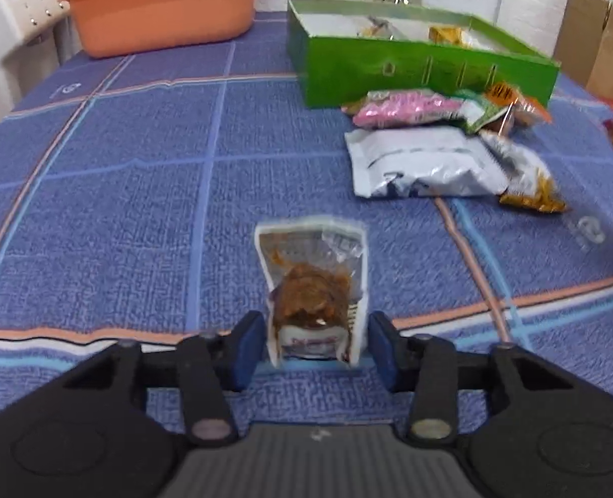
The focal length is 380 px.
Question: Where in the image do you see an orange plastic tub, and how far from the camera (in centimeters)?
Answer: (166, 17), 42.3 cm

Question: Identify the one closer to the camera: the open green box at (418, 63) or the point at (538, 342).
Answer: the point at (538, 342)

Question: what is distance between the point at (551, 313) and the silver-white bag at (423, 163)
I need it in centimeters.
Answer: approximately 12.5 cm

